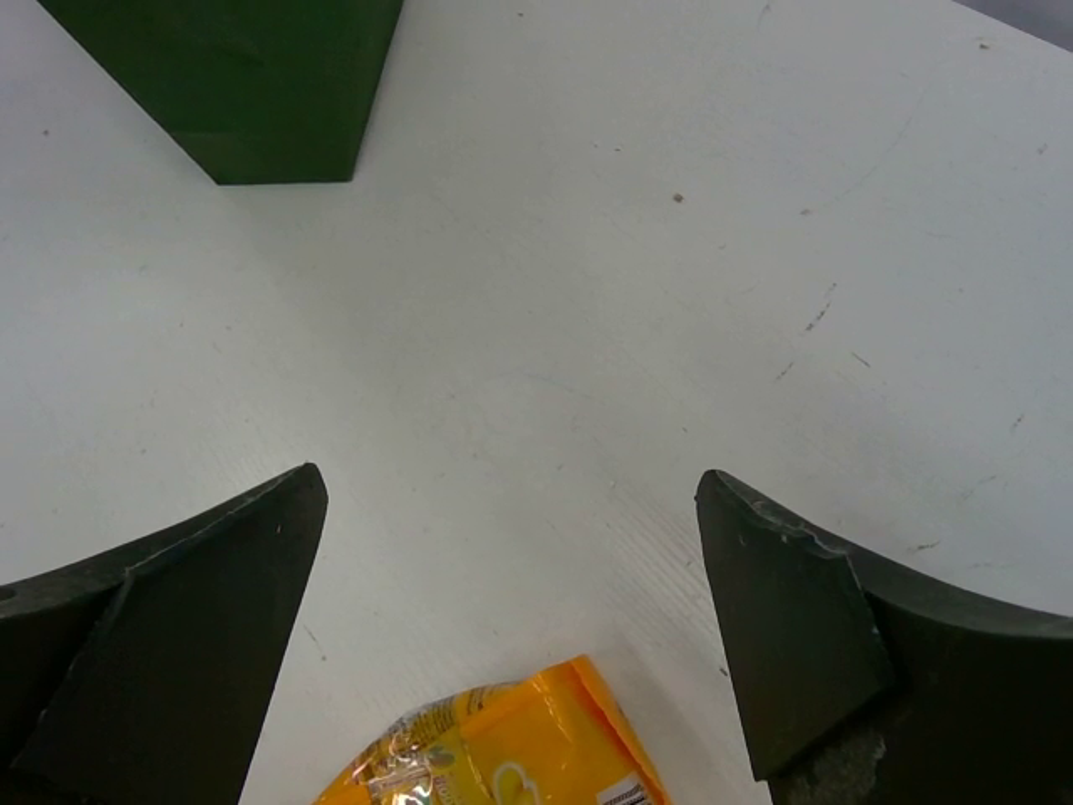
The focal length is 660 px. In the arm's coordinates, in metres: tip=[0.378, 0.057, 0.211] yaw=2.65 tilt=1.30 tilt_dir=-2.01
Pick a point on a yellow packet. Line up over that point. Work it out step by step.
Yellow packet: pixel (549, 738)
Where the gripper would land: (592, 600)
Gap right in the picture ≈ -0.011 m
Gap up in the picture ≈ -0.058 m
Picture right, in the arm's axes = (cos(yaw), sin(yaw)) = (cos(2.65), sin(2.65)) = (-0.882, 0.472)
Picture up, in the arm's axes = (-sin(yaw), cos(yaw)) = (-0.472, -0.882)
Move = gap right × picture right + gap up × picture up = -0.011 × (-0.882, 0.472) + (-0.058) × (-0.472, -0.882) = (0.037, 0.046) m
Goal = tip + move = (0.378, 0.057) + (0.037, 0.046) = (0.415, 0.103) m
Length of the move = √(0.037² + 0.046²) = 0.059 m
Lined up before the move (within 0.02 m)? 0.059 ≥ 0.02, so no
